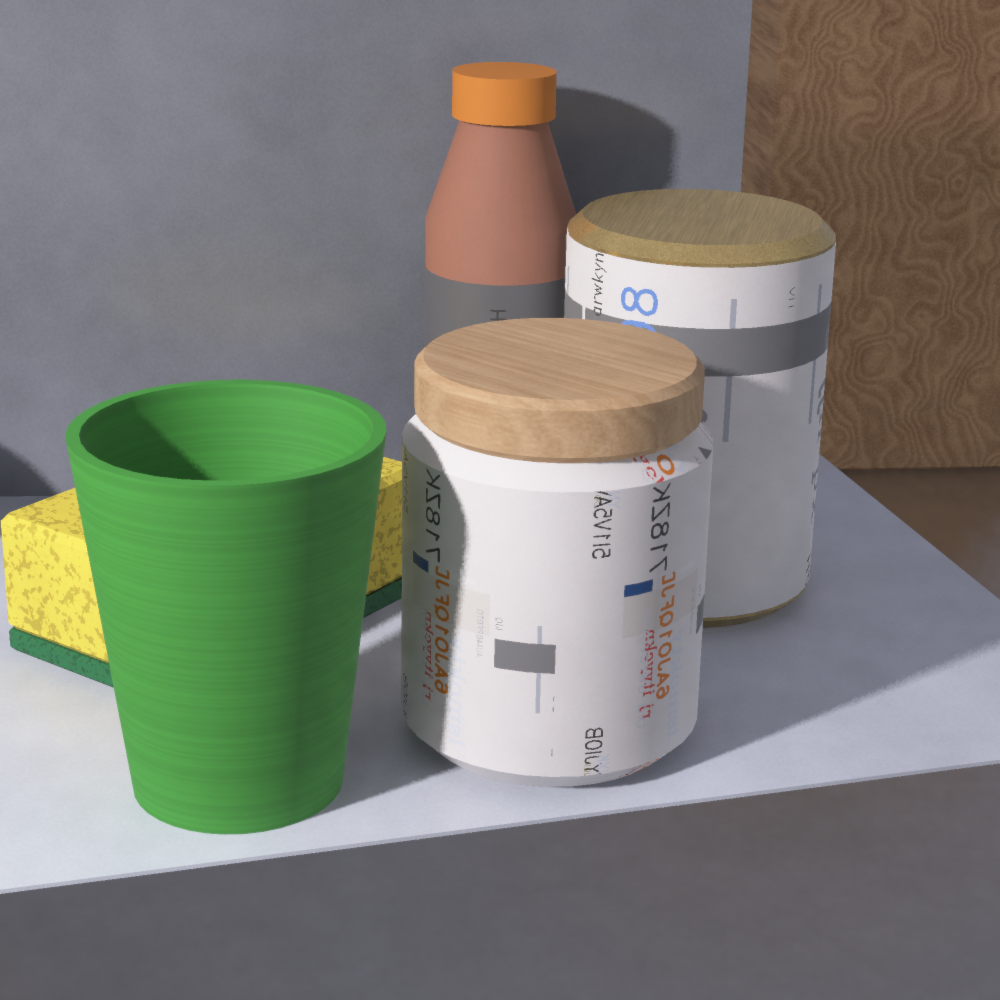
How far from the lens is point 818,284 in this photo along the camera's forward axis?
0.552 metres

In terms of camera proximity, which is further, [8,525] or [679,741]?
[8,525]

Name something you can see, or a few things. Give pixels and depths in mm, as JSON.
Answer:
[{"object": "cup", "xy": [231, 589], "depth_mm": 437}]

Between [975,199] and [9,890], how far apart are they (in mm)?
2601

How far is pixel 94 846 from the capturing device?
1.515 feet

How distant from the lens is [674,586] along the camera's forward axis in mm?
478

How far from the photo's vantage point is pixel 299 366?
2.144ft

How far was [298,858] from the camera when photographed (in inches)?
77.98

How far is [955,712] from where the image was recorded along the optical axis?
53.1 cm

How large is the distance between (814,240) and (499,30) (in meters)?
0.132

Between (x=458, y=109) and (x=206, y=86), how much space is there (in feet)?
0.275

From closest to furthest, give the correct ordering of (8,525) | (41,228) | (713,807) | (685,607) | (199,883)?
(685,607) → (8,525) → (41,228) → (199,883) → (713,807)

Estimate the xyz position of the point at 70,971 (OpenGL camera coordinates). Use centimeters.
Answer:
(-37.6, -41.3, -179.9)

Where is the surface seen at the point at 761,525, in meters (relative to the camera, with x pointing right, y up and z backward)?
(0.072, -0.007, -0.565)

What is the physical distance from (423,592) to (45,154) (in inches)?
8.73

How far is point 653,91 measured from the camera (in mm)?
631

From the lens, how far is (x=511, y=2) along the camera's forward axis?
2.027ft

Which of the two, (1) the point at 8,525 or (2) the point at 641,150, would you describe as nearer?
(1) the point at 8,525
